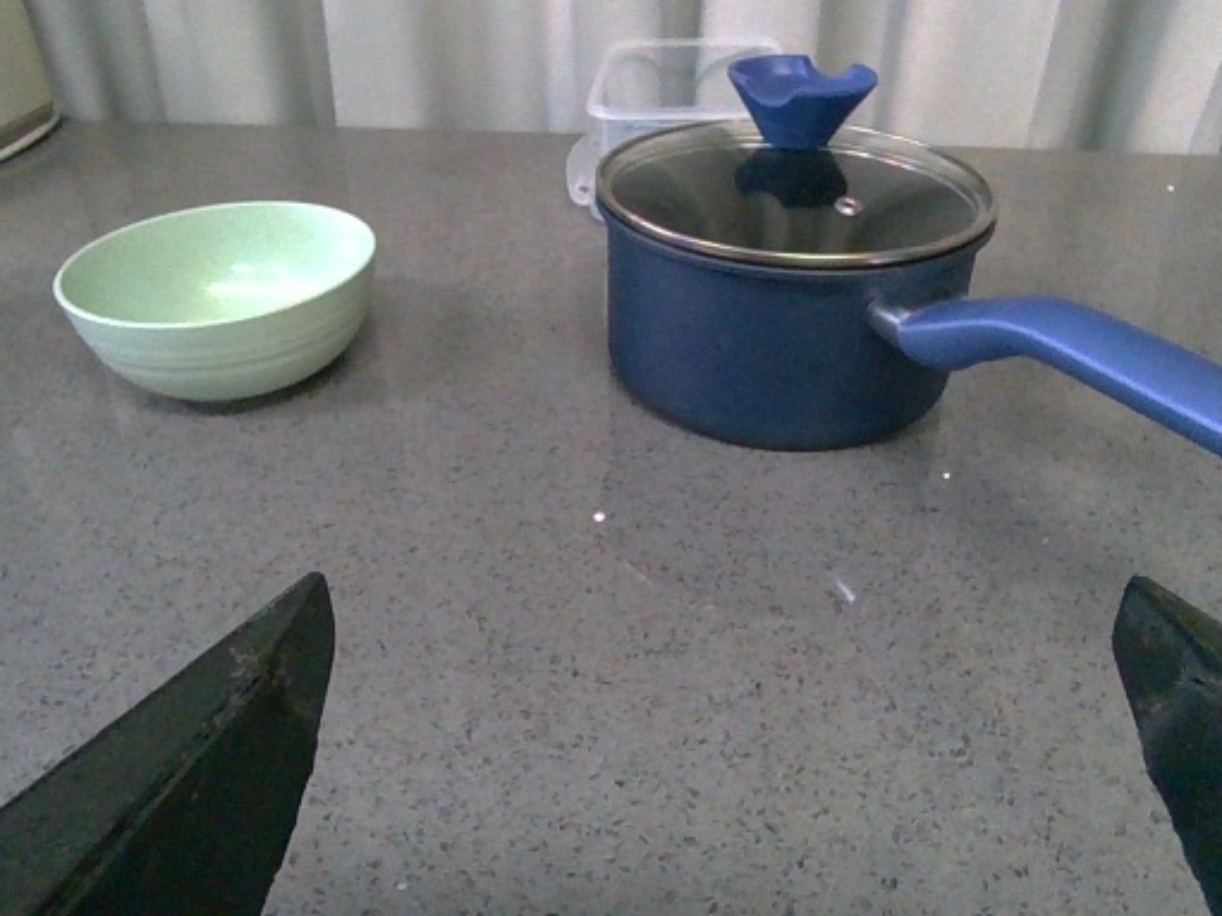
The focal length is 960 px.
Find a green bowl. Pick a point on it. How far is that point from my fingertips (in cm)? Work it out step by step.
Where the fingertips would meet: at (702, 601), depth ≈ 10.0 cm
Green bowl: at (252, 321), depth ≈ 37.1 cm
Forward = object depth - fingertip depth = 37.1 - 10.0 = 27.1 cm
Right of the fingertips ≈ -15.4 cm
Down from the fingertips ≈ -4.8 cm
Straight-line distance = sqrt(forward^2 + right^2 + down^2) = sqrt(27.1^2 + (-15.4)^2 + (-4.8)^2) = 31.5 cm
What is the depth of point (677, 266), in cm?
36.1
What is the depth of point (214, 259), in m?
0.474
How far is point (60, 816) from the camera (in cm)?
6.5
